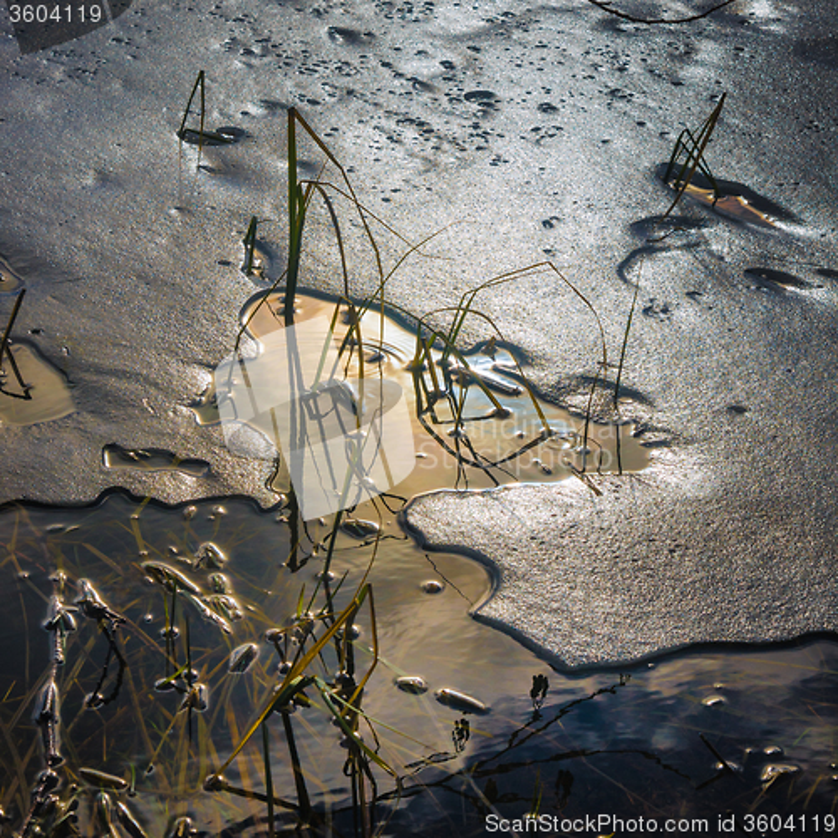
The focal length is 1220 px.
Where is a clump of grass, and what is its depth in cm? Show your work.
Position in the image: (693, 158)
Endpoints: (666, 217), (724, 93)
Apparent span = √((724 - 666)² + (217 - 93)²) = 137 px
Real span ≈ 20.5 cm
Distance from the camera = focal length · real span / apparent span = 1220 · 20.5 / 137 = 182.6 cm
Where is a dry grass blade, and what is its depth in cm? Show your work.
Position in the image: (299, 672)
Endpoints: (217, 775), (369, 585)
Apparent span = √((369 - 217)² + (775 - 585)²) = 243 px
Real span ≈ 21.1 cm
Distance from the camera = focal length · real span / apparent span = 1220 · 21.1 / 243 = 105.9 cm
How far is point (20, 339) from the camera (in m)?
1.476
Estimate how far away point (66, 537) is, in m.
1.264
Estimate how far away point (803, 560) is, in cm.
128.7
